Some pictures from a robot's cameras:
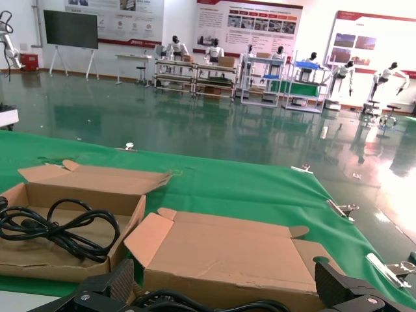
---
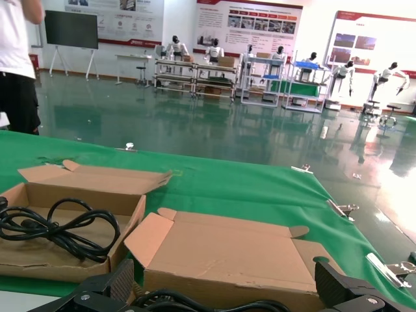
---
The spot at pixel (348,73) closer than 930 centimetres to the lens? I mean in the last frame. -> yes
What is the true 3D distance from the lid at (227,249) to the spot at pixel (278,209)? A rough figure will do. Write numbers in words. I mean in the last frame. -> twenty-four centimetres
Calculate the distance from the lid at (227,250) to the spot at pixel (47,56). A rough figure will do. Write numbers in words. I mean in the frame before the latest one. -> eight hundred twenty centimetres
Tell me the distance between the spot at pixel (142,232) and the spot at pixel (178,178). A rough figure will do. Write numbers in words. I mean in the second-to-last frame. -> thirty-one centimetres
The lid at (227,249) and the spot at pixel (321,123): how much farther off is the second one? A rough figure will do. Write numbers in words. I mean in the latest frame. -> five hundred nineteen centimetres
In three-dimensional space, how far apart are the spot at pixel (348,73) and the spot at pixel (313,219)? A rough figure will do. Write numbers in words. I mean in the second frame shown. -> seven hundred two centimetres
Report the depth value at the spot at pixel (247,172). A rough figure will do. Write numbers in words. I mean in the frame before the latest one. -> eighty centimetres
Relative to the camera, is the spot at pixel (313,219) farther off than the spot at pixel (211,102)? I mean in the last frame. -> no
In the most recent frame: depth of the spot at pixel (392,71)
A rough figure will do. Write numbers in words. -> six hundred ten centimetres
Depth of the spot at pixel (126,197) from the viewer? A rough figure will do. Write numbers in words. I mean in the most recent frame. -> fifty-one centimetres
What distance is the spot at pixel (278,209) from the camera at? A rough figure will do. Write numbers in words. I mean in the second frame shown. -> sixty-one centimetres
